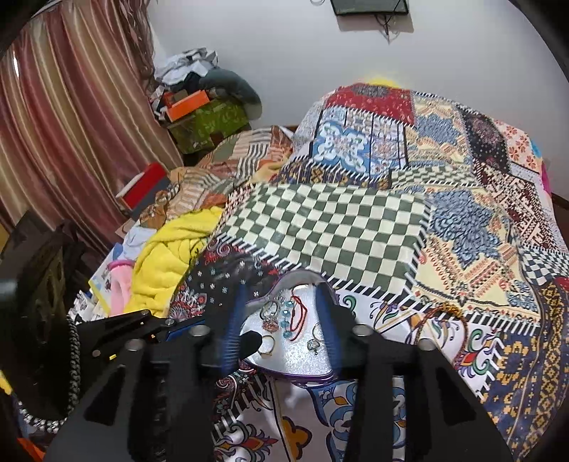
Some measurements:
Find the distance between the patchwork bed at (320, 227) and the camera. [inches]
9.7 inches

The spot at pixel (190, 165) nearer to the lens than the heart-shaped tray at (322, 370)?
No

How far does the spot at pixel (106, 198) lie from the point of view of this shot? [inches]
47.3 inches

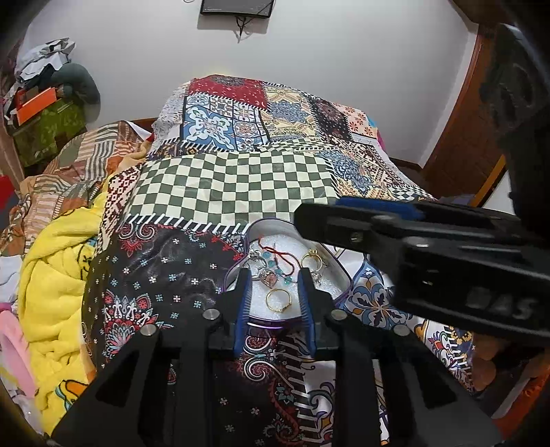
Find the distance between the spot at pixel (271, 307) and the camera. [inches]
5.6 inches

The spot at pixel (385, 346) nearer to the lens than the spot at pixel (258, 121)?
Yes

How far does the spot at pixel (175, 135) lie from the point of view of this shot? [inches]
15.0 inches

